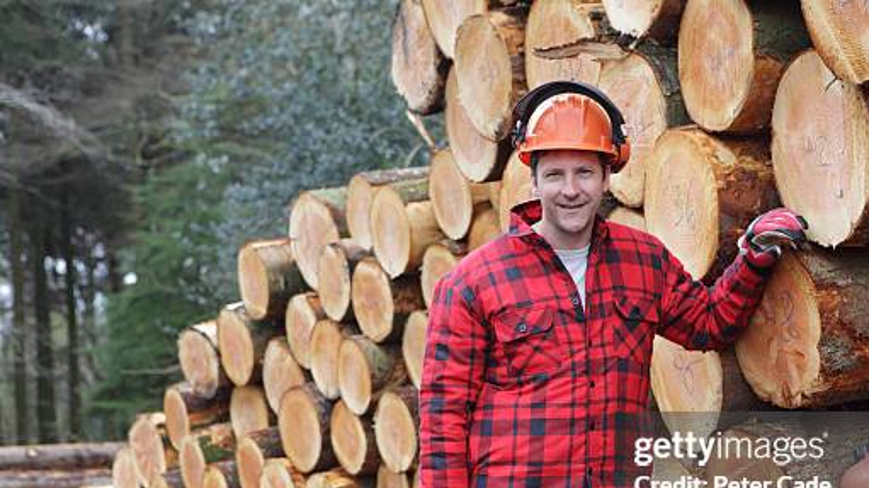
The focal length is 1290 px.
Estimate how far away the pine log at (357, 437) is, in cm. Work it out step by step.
Opposite edges: (339, 399), (356, 475)
Actual size ~ 33.2 cm
Size in the image = sqrt((356 - 339)**2 + (475 - 399)**2) = 78 px
Depth = focal length * actual size / size in the image = 1290 * 33.2 / 78 = 549.1 cm
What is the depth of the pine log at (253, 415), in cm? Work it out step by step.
Opposite edges: (237, 386), (253, 431)
Actual size ~ 23.3 cm
Size in the image = sqrt((253 - 237)**2 + (431 - 386)**2) = 48 px
Depth = focal length * actual size / size in the image = 1290 * 23.3 / 48 = 626.2 cm
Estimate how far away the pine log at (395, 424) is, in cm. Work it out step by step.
Opposite edges: (396, 386), (398, 473)
Actual size ~ 34.6 cm
Size in the image = sqrt((398 - 396)**2 + (473 - 386)**2) = 87 px
Depth = focal length * actual size / size in the image = 1290 * 34.6 / 87 = 513.0 cm
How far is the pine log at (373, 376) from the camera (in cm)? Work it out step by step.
Opposite edges: (363, 335), (363, 415)
Actual size ~ 32.9 cm
Size in the image = 415 - 335 = 80 px
Depth = focal length * actual size / size in the image = 1290 * 32.9 / 80 = 530.5 cm
